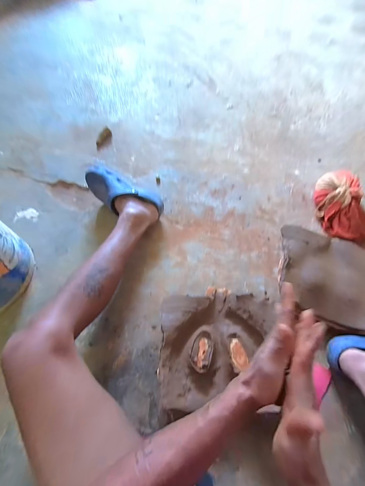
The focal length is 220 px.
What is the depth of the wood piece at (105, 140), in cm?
85.4
